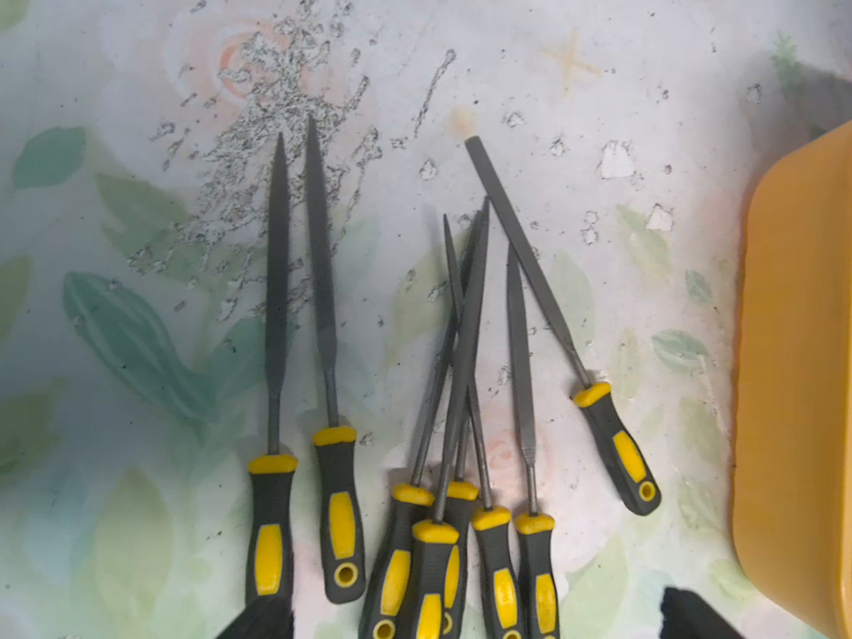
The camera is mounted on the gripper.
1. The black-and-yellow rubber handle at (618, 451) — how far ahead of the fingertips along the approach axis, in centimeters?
~9.7 cm
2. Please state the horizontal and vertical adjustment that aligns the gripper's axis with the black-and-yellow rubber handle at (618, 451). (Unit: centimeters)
right 6.3 cm, then down 4.9 cm
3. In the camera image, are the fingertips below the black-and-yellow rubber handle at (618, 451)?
yes
